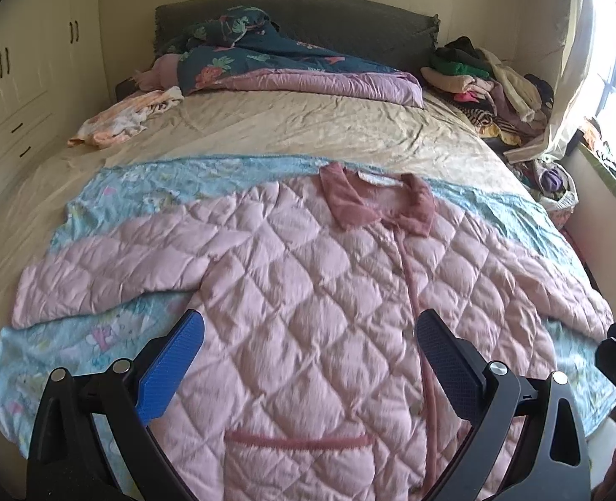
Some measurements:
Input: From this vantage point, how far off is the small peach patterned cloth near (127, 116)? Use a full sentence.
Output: In camera coordinates, the small peach patterned cloth near (127, 116) has a depth of 0.720 m.
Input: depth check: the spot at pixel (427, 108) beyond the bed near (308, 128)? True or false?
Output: True.
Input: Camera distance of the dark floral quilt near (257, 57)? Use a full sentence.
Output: The estimated depth of the dark floral quilt near (257, 57) from the camera is 0.969 m.
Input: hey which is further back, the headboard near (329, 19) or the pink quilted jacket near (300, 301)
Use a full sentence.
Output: As for the headboard near (329, 19) and the pink quilted jacket near (300, 301), the farther away is the headboard.
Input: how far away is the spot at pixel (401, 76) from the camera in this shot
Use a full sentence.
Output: The camera sees the spot at pixel (401, 76) at a depth of 1.045 m.
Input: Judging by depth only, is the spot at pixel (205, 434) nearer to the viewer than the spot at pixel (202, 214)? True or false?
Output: True.
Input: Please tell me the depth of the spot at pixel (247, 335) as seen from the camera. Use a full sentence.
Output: The estimated depth of the spot at pixel (247, 335) from the camera is 0.275 m.
